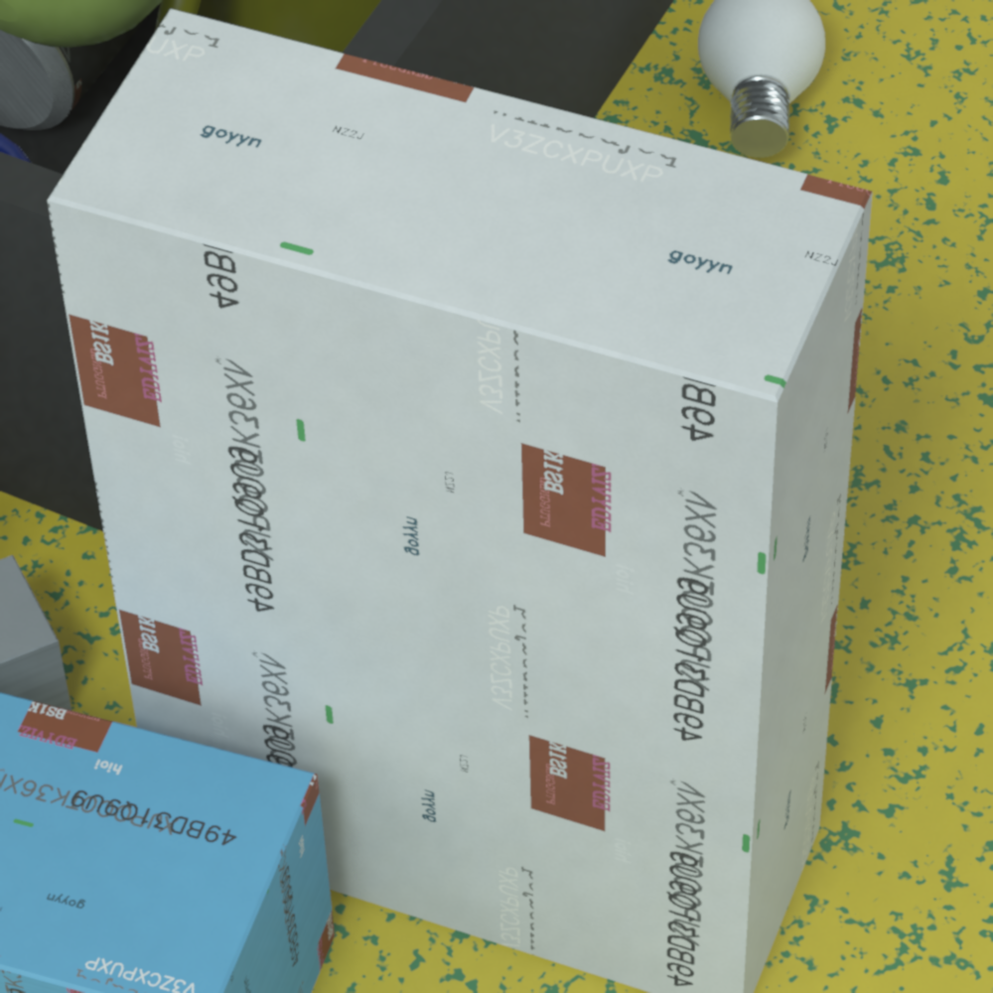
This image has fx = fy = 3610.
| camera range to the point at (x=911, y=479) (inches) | 38 |
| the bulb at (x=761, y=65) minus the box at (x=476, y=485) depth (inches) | 11 |
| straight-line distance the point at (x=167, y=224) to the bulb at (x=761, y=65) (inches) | 14 |
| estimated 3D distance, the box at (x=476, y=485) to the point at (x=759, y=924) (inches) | 6 |
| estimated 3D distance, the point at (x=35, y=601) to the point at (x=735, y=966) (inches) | 8 |
